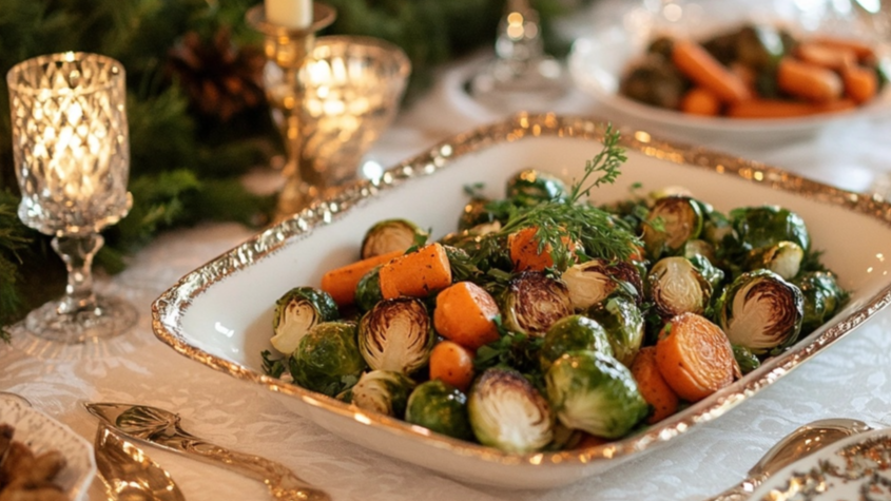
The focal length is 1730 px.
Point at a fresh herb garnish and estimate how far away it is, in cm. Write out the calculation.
Position in the image: (579, 214)
Endpoints: (539, 247), (624, 161)
Size in the image = √((624 − 539)² + (247 − 161)²) = 121 px
Physical size ≈ 5.0 cm
Depth = focal length × physical size ÷ size in the image = 1730 × 5.0 ÷ 121 = 71.5 cm
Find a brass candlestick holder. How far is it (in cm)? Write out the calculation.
Position in the image: (290, 98)
Endpoints: (288, 27), (294, 213)
Size in the image = √((294 − 288)² + (213 − 27)²) = 186 px
Physical size ≈ 9.2 cm
Depth = focal length × physical size ÷ size in the image = 1730 × 9.2 ÷ 186 = 85.6 cm
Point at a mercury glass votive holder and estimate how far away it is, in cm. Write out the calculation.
Position in the image: (344, 106)
Endpoints: (309, 199), (367, 39)
Size in the image = √((367 − 309)² + (199 − 39)²) = 170 px
Physical size ≈ 9.0 cm
Depth = focal length × physical size ÷ size in the image = 1730 × 9.0 ÷ 170 = 91.6 cm
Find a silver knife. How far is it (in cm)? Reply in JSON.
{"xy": [252, 465], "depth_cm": 68.0}
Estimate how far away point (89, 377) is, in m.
0.745
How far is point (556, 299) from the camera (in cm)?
68.3
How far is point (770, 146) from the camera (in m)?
0.961
